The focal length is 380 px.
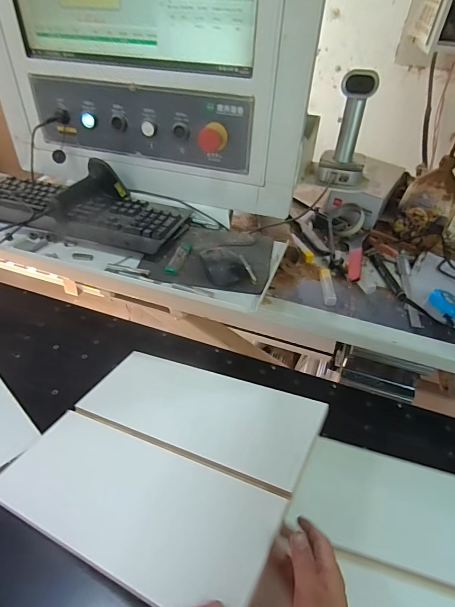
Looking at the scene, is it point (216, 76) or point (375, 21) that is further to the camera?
point (375, 21)

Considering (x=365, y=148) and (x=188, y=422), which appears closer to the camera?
(x=188, y=422)

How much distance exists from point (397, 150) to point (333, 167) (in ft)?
6.266

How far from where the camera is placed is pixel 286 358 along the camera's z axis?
66.19 inches

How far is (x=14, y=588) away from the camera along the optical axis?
0.466 m

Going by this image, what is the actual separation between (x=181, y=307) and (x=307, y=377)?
54.1 centimetres

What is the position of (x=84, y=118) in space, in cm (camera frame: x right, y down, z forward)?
(-27.8, -35.6, 74.6)

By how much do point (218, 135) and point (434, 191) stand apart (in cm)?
48.2

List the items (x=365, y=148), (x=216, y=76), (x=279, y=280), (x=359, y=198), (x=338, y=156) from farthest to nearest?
1. (x=365, y=148)
2. (x=359, y=198)
3. (x=279, y=280)
4. (x=338, y=156)
5. (x=216, y=76)

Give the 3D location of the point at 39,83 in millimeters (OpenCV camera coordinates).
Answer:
(-368, -427, 755)

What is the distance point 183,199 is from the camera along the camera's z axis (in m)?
0.796

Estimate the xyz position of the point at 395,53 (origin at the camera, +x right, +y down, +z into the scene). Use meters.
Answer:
(0.887, -1.322, 2.131)

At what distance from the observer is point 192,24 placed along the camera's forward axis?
2.017 feet

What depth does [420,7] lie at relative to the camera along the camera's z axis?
185.1 centimetres

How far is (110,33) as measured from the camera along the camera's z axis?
664mm

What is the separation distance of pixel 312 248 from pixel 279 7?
43.8 centimetres

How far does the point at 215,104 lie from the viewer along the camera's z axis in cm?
66.5

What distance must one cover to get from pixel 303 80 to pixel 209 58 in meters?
0.161

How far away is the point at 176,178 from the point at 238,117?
176 millimetres

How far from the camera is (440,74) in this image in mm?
2096

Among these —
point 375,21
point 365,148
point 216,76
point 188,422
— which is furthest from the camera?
point 365,148

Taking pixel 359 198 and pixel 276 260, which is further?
pixel 359 198

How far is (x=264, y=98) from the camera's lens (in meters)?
0.633
